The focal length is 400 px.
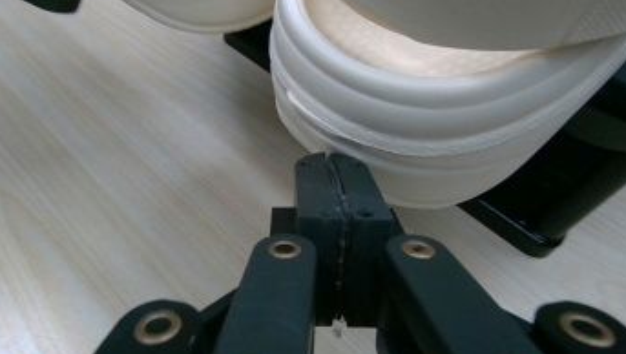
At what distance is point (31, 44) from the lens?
277 mm

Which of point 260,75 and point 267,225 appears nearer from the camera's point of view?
point 267,225

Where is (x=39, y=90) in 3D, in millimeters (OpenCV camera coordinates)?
(-182, -58, 251)

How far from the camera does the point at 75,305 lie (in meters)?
0.177

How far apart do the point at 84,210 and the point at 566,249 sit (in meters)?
0.268

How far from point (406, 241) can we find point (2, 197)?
0.732ft

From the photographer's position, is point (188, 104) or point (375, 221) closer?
point (375, 221)

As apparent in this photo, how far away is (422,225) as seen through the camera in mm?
229

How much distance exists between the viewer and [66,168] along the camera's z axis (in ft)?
0.718

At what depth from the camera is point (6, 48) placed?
27.2 centimetres

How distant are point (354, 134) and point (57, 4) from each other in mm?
125

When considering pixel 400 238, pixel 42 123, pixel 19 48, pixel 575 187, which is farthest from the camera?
pixel 19 48

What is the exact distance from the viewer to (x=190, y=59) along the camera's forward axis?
290 millimetres

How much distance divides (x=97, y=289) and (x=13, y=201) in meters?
0.073

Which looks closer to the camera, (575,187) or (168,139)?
(575,187)

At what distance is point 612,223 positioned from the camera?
9.84 inches

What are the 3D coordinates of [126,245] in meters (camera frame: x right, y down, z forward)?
(-0.094, 0.035, 0.198)

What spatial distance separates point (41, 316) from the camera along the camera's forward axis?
0.172 meters

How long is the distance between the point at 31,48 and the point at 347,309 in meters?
0.312

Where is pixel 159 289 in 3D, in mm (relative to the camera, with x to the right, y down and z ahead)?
(-73, 53, 187)

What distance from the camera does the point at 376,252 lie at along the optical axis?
0.259 ft

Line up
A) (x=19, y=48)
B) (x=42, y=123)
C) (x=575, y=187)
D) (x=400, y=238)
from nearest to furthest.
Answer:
(x=400, y=238)
(x=575, y=187)
(x=42, y=123)
(x=19, y=48)

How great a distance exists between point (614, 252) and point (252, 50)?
263 millimetres
